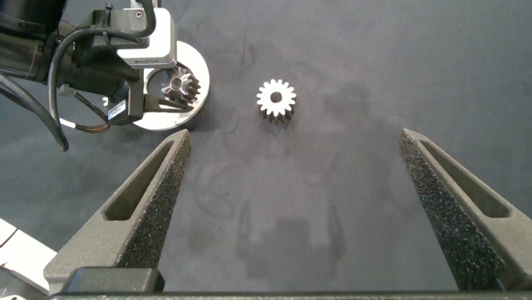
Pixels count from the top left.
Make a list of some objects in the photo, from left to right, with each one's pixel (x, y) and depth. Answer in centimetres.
1. silver metal gear: [180, 83]; 34.3 cm
2. white round plate: [187, 55]; 38.8 cm
3. silver metal gear: [276, 102]; 35.9 cm

